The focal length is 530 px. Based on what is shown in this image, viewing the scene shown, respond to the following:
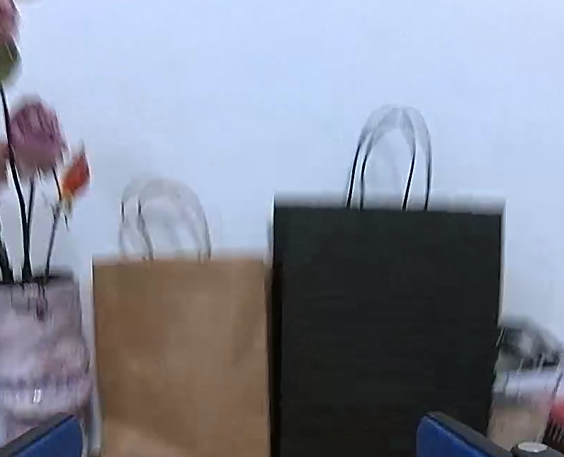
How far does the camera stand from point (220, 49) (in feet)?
2.046

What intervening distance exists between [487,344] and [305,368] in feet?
0.691

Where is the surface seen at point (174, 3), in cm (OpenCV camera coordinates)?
(-13.0, -28.7, 61.5)

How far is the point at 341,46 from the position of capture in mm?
638

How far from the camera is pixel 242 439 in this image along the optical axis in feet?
1.839

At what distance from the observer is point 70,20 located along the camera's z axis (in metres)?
0.603

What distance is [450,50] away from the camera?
0.652 m

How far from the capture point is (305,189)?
64.2 centimetres

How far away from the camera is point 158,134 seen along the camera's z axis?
0.622 m

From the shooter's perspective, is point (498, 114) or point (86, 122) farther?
point (498, 114)

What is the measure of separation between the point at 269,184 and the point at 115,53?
254 mm

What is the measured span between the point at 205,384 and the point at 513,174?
48.3cm

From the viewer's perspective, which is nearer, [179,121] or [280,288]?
[280,288]

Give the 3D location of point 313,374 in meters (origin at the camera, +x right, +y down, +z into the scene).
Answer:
(0.034, 0.154, 0.545)

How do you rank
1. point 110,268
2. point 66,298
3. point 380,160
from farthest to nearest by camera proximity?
point 380,160, point 110,268, point 66,298

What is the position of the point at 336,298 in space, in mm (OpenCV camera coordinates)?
(57, 72, 545)

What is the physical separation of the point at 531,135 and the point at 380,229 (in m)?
0.303

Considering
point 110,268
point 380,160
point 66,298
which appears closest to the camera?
point 66,298

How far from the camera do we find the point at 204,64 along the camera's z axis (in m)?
0.623

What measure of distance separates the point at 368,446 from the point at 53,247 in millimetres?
446

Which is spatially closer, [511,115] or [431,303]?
[431,303]

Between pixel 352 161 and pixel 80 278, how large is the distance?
1.195ft

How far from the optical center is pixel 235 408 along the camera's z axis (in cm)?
56.5
